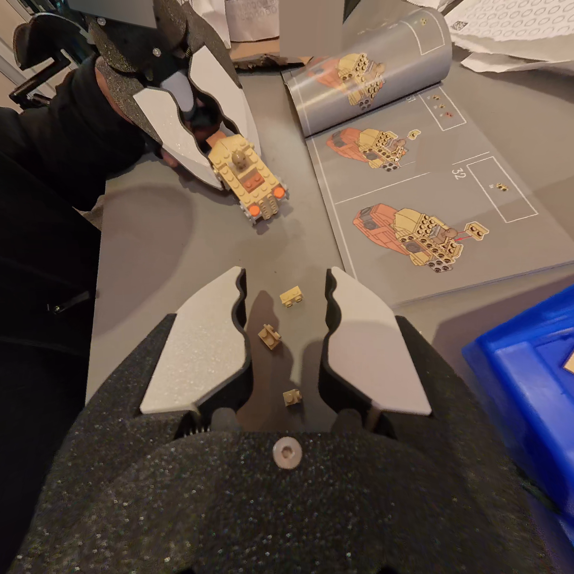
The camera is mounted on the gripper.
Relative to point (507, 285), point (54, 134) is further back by 14 cm.
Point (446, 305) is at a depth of 15 cm.
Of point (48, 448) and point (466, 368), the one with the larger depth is point (48, 448).
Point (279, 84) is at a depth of 30 cm.
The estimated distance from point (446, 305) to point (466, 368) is 4 cm.
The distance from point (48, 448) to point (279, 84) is 43 cm.
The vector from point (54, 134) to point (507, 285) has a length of 47 cm.
